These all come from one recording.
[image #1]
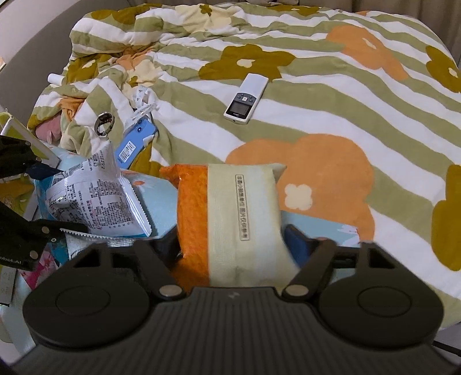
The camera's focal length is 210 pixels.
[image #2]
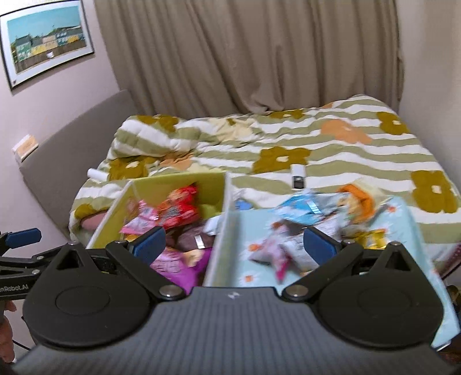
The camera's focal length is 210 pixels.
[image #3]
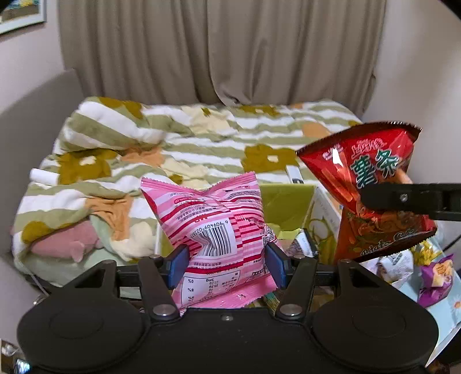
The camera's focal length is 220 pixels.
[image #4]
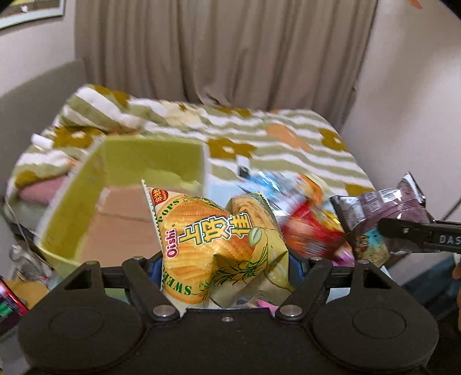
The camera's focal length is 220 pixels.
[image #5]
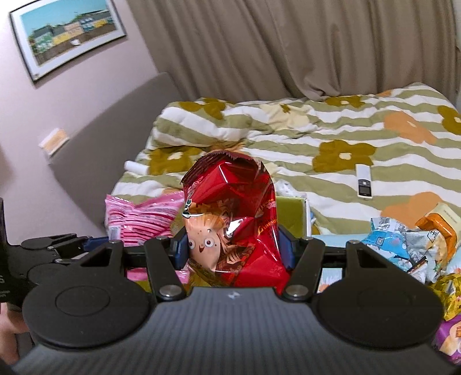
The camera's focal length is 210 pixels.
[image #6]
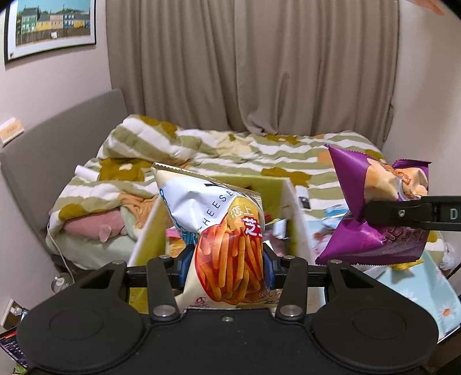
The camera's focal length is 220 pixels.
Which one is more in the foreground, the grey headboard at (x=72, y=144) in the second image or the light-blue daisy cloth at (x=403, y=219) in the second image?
the light-blue daisy cloth
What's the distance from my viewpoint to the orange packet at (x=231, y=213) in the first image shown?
approximately 0.113 meters
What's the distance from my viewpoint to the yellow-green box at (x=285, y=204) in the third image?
approximately 0.356 meters
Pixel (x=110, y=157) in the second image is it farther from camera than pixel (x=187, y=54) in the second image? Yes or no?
no
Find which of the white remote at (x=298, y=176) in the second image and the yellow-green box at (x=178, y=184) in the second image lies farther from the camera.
the white remote
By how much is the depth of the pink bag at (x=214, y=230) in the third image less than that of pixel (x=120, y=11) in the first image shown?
0.512 meters
